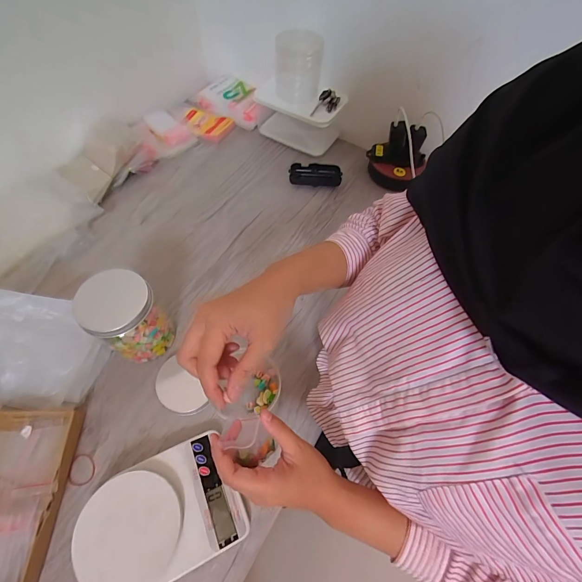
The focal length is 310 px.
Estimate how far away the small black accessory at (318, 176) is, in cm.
68.3
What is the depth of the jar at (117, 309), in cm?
43.1
